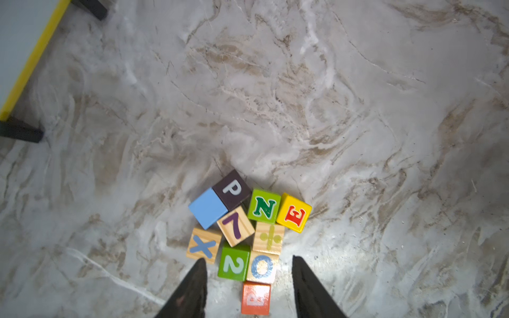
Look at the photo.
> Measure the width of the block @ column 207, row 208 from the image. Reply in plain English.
It measures about 1.2 in.
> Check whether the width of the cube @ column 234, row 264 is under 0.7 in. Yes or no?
no
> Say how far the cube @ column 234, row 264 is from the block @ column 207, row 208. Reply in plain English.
Estimated: 2.4 in.
